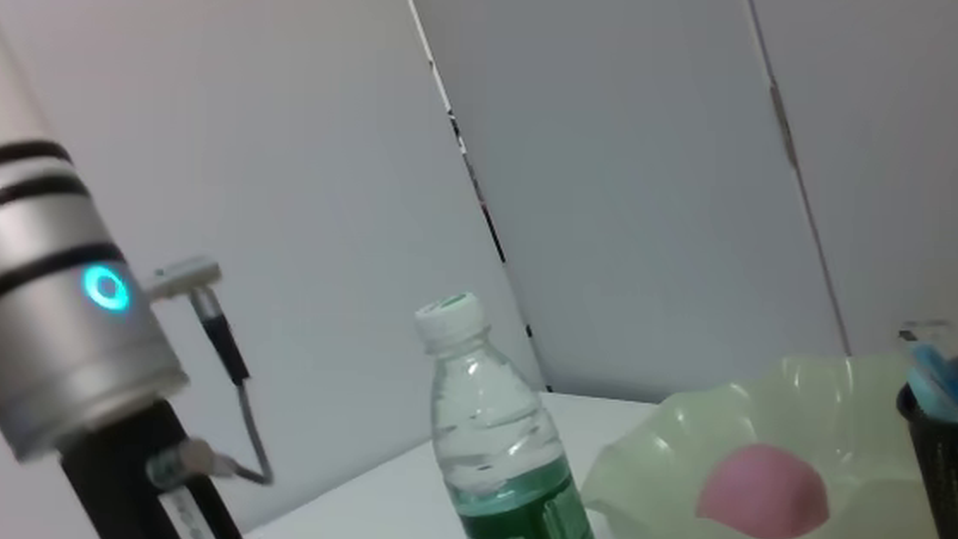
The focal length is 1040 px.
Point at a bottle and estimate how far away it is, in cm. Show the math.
Position in the image: (496, 439)
Opposite edges: (451, 498), (565, 456)
Apparent size = sqrt((565 - 451)**2 + (498 - 456)**2) = 121 px
True size ~ 5.8 cm
Distance = focal length * true size / apparent size = 1040 * 5.8 / 121 = 49.9 cm
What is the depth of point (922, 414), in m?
0.365
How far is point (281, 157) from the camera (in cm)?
87.0
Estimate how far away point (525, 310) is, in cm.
97.2
